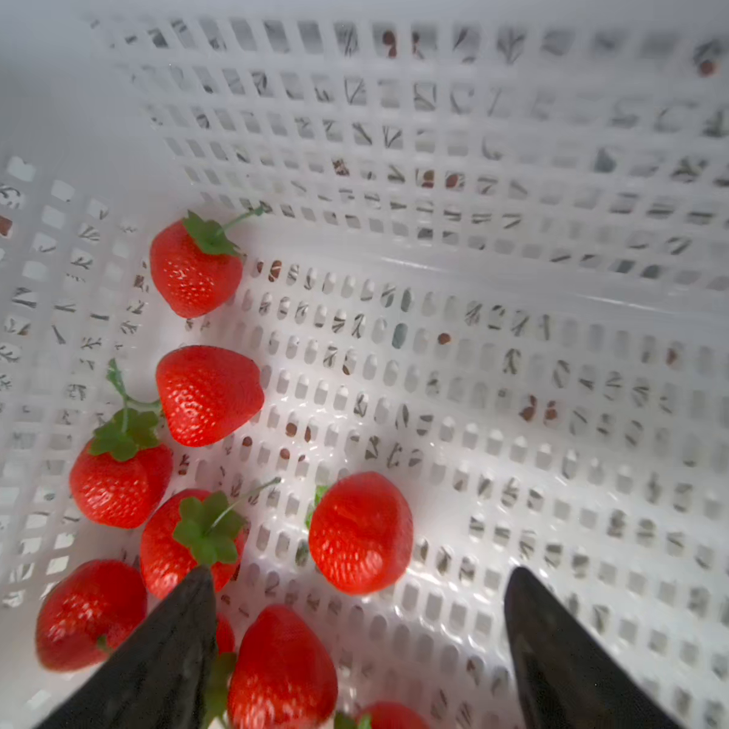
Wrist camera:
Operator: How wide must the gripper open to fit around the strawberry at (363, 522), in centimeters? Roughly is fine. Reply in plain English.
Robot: The strawberry at (363, 522) is roughly 4 cm across.
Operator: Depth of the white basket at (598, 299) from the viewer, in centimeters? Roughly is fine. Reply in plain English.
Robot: Seen from the camera, the white basket at (598, 299) lies at a depth of 17 cm.
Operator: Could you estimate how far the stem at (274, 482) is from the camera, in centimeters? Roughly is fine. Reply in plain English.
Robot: From the viewpoint of this photo, the stem at (274, 482) is 19 cm away.
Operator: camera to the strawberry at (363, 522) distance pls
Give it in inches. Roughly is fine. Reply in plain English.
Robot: Seen from the camera, the strawberry at (363, 522) lies at a depth of 6 in.
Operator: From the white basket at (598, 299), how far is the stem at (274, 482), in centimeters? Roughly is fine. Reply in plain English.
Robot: A straight line from the white basket at (598, 299) to the stem at (274, 482) would be 16 cm long.
